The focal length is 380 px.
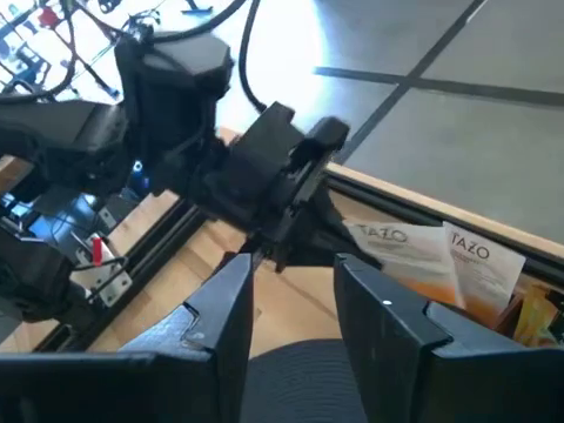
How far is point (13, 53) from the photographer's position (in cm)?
362.3

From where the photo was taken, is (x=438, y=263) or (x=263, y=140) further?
(x=438, y=263)

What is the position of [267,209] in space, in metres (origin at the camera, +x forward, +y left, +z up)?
(0.278, 0.011, 0.001)

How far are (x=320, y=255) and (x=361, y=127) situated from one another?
66.07 inches

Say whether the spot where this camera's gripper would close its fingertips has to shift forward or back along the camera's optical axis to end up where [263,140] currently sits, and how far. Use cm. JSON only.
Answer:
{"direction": "forward", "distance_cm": 13.6}

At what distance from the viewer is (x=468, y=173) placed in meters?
1.451

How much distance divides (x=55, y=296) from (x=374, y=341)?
20.27 inches

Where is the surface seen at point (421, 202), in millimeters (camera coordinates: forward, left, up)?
(437, -156, 10)

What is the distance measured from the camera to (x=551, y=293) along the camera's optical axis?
273 mm

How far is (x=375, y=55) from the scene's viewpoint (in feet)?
7.194

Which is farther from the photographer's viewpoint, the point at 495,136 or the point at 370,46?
the point at 370,46

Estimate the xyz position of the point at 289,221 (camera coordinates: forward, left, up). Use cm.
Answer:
(27.5, -0.5, -0.7)

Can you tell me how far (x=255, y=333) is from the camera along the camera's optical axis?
17.54 inches

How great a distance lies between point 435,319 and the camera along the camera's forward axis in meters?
0.070

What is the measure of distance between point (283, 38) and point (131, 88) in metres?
2.908

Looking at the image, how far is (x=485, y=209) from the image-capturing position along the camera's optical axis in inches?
52.30

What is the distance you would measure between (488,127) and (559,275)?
1.399 metres

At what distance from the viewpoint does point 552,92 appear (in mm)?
1513

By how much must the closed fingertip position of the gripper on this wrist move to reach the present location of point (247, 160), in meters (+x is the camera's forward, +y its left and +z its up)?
(0.138, 0.028, 0.051)

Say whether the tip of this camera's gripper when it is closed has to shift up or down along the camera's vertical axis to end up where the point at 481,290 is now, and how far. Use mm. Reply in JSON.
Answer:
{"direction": "down", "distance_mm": 49}

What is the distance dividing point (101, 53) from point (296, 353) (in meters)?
4.175

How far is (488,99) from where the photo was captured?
1635 mm

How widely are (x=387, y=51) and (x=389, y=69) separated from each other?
7.64 inches

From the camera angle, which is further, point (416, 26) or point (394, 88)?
point (416, 26)

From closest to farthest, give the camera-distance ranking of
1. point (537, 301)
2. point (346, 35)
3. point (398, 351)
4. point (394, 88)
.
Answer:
1. point (398, 351)
2. point (537, 301)
3. point (394, 88)
4. point (346, 35)

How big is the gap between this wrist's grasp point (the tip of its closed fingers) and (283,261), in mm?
185

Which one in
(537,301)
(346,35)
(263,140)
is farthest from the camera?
(346,35)
